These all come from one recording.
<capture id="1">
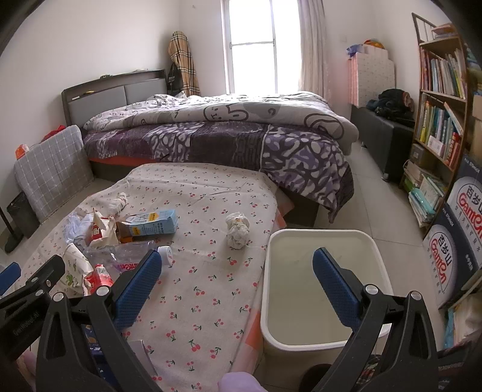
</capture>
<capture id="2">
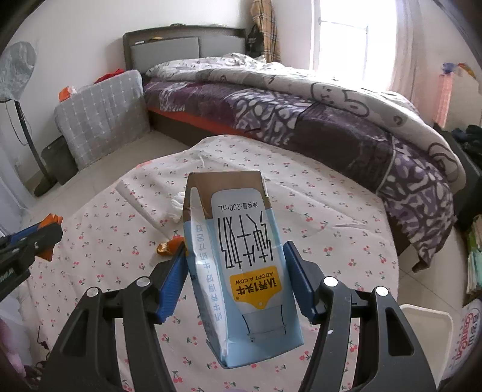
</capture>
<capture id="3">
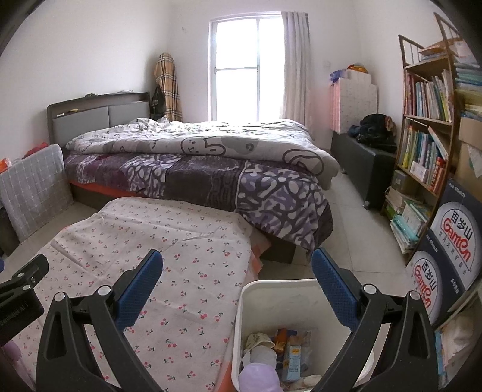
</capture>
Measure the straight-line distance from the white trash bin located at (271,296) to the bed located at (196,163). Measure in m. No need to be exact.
0.51

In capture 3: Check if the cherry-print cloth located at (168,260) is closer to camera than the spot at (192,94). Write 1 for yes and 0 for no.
1

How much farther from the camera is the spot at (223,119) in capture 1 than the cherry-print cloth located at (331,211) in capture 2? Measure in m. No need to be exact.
0.42

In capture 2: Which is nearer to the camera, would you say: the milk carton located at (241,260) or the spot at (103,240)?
milk carton located at (241,260)

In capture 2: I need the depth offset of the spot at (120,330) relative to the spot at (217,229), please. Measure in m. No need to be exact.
0.06

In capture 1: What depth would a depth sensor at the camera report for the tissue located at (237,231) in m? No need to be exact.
0.31

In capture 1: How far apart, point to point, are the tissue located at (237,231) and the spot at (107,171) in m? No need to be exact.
1.26

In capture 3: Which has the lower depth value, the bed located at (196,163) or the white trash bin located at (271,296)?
white trash bin

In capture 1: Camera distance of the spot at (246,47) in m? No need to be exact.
1.99

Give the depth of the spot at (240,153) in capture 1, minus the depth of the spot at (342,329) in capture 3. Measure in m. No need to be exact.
0.33

